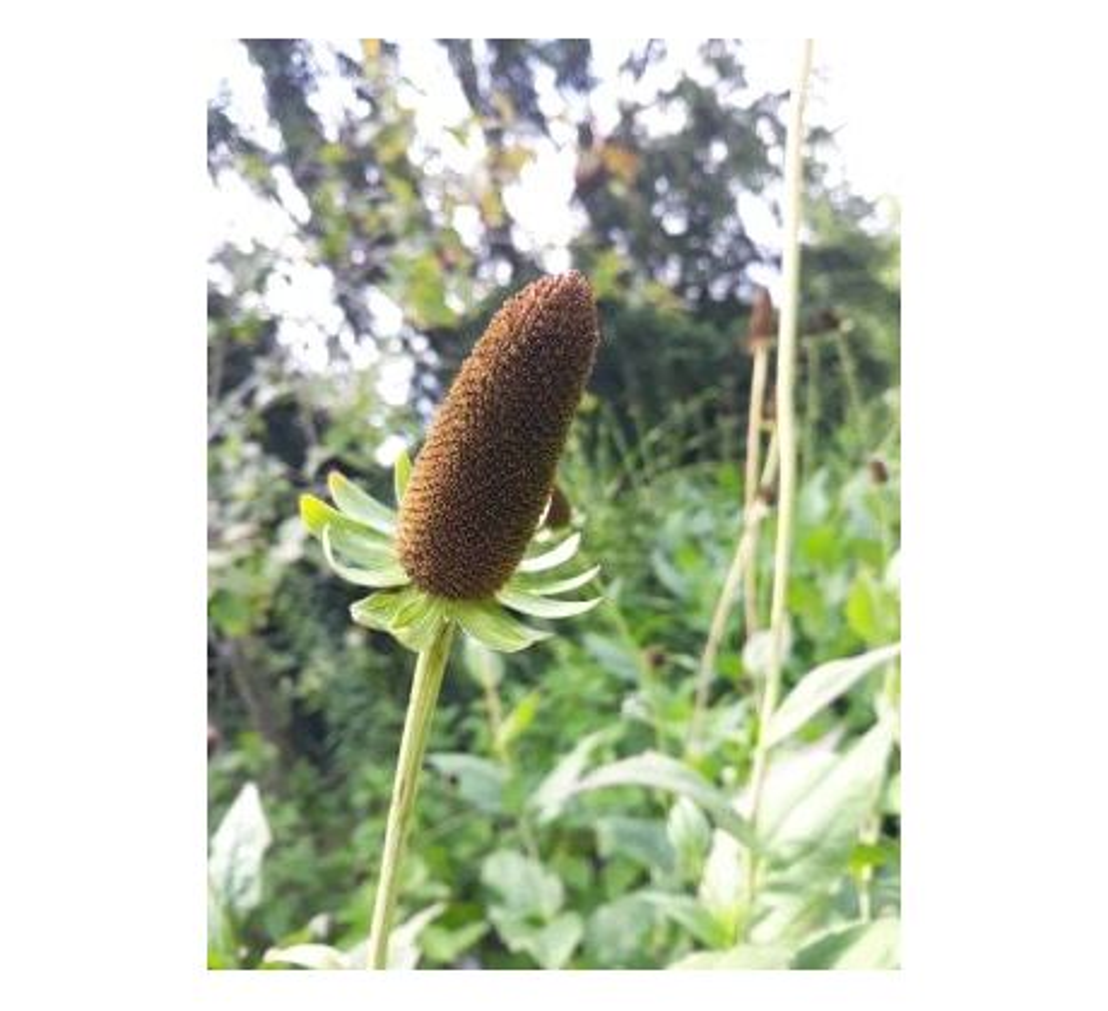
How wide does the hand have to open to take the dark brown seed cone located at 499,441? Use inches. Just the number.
0.8
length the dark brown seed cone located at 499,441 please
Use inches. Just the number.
2.0
